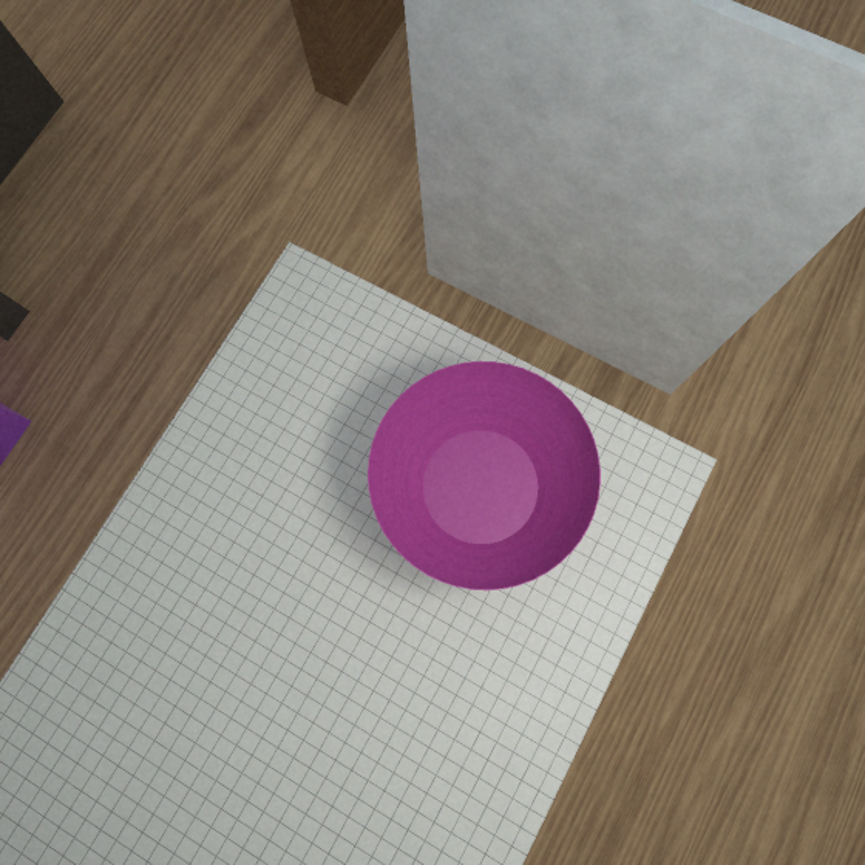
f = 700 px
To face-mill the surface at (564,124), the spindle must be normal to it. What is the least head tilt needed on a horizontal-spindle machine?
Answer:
0°.
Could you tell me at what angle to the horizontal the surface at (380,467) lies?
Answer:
67°.
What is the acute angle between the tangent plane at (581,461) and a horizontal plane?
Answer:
65°.
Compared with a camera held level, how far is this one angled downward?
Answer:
76°.
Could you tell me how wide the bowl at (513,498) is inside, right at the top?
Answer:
25 cm.
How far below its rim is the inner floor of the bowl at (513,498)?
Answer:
10 cm.
